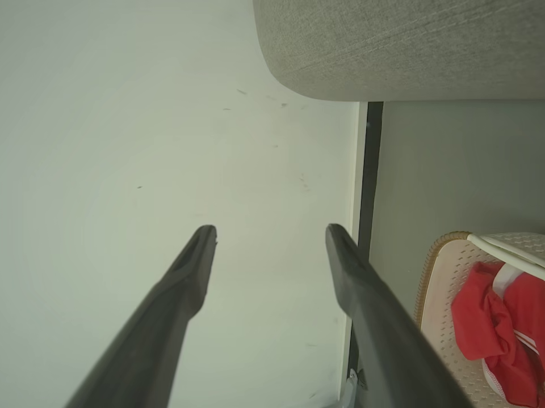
The photo places the spot at <467, 310> at a depth of 392 mm.
The camera sees the spot at <333, 216> at a depth of 735 mm.
The straight-line distance between the spot at <502, 106> and the spot at <467, 310> is 317 mm.
From where the picture was taken, the spot at <355, 54> is about 231 mm away.
The spot at <151, 69> lies at roughly 550 mm from the camera.
The distance from the spot at <355, 54> to the spot at <524, 148> is 334 mm.
Straight-line distance, the spot at <333, 216> to the spot at <151, 69>: 528 mm.
